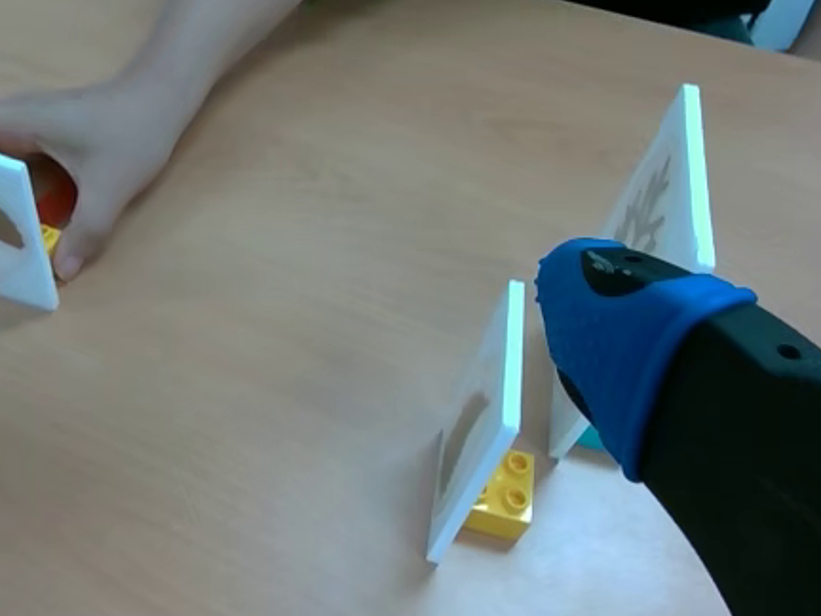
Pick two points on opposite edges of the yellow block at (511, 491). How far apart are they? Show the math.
True span ~ 3.8 cm
Edges: (490, 535), (530, 455)
Span in the image = sqrt((530 - 490)**2 + (535 - 455)**2) = 89 px
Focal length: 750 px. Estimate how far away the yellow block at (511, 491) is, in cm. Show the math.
Depth = focal length * true span / span in the image = 750 * 3.8 / 89 = 32.0 cm
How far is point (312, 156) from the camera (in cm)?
47.9
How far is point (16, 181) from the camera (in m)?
0.32
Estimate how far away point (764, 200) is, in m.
0.47
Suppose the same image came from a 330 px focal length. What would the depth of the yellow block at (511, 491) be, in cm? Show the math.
Depth = focal length * true span / span in the image = 330 * 3.8 / 89 = 14.1 cm
